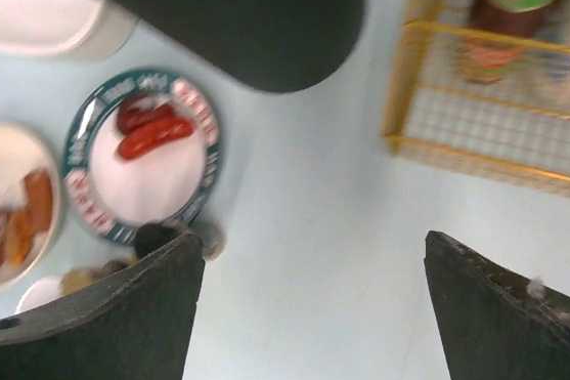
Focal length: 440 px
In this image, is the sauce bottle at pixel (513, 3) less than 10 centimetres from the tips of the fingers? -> no
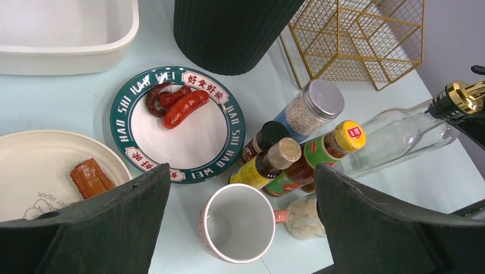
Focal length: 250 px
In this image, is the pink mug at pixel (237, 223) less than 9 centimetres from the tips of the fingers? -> no
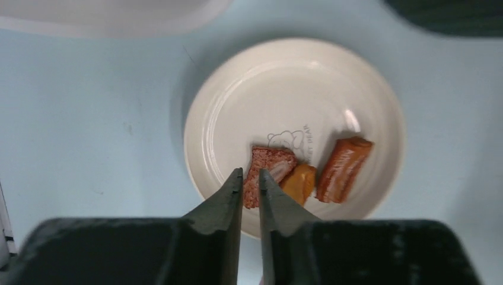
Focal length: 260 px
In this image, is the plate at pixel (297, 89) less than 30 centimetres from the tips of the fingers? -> yes
